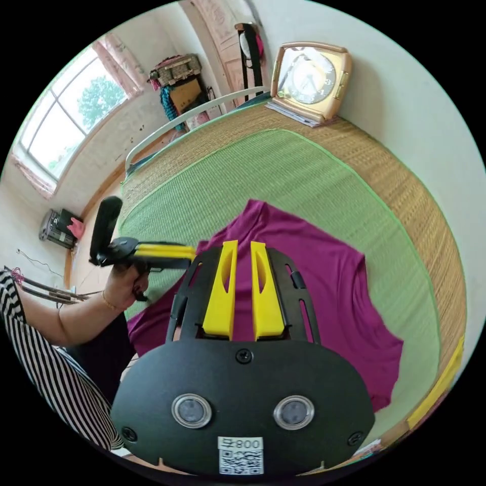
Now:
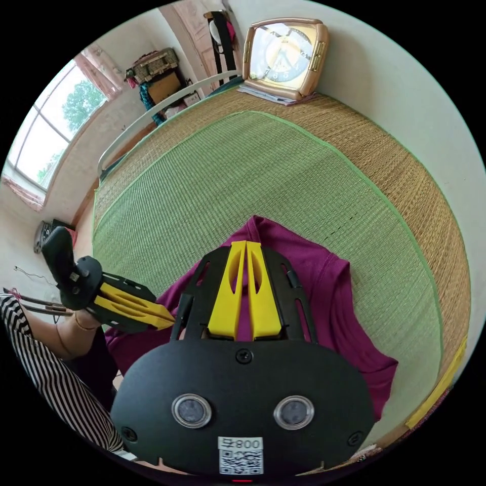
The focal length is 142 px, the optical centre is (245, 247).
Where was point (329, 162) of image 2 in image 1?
[348, 181]
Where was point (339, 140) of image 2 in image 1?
[355, 162]
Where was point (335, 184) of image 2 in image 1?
[352, 198]
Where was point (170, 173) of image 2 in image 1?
[213, 175]
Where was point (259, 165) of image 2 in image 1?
[295, 179]
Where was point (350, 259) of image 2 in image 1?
[364, 254]
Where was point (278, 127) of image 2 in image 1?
[307, 147]
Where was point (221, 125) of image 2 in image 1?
[257, 139]
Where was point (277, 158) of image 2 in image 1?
[309, 174]
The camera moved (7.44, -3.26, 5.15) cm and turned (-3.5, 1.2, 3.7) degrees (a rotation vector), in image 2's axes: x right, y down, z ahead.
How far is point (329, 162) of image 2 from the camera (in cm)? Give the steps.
Match in image 1: (348, 181)
Lens distortion: too large to triangulate
Estimated depth ≈ 21.2 cm
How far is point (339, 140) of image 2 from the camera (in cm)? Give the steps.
Match in image 1: (355, 162)
Lens distortion: too large to triangulate
Estimated depth ≈ 22.1 cm
